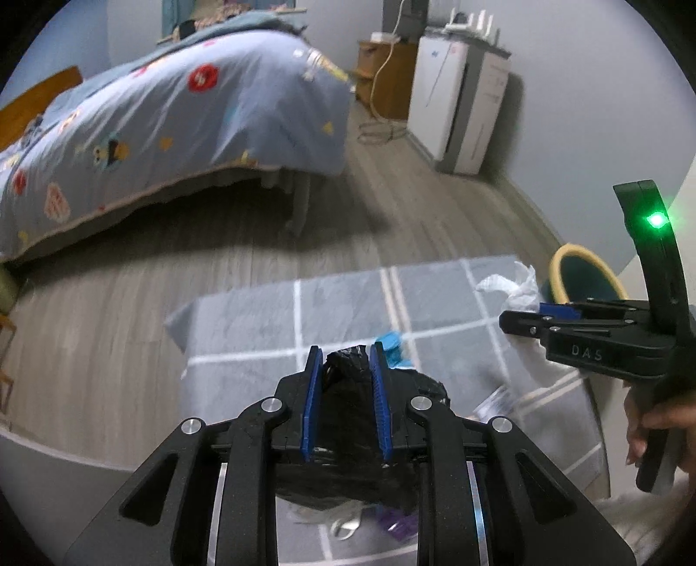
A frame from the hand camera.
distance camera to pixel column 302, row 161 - 57.4 cm
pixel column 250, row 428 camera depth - 6.5 cm
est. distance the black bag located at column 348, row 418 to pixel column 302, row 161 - 59.3 cm
